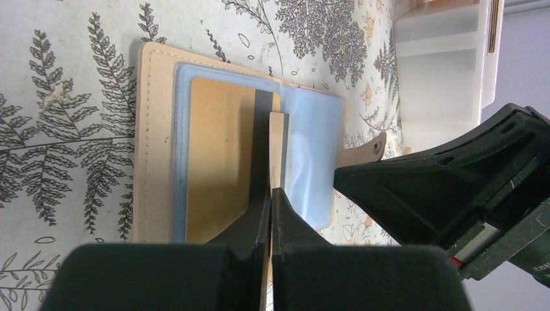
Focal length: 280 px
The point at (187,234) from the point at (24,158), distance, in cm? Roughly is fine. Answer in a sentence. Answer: In the real scene, the point at (187,234) and the point at (24,158) are separated by 6 cm, point to point.
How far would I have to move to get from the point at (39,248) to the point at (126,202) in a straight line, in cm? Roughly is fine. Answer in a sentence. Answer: From the point at (39,248) to the point at (126,202) it is 3 cm.
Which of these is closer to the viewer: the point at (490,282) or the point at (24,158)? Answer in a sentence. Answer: The nearer to the camera, of the point at (490,282) and the point at (24,158), is the point at (24,158).
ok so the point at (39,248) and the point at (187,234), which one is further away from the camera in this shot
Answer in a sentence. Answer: Given the point at (39,248) and the point at (187,234), the farther one from the lens is the point at (187,234).
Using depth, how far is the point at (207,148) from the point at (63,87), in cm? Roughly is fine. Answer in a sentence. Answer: The vector from the point at (207,148) to the point at (63,87) has a length of 6 cm.
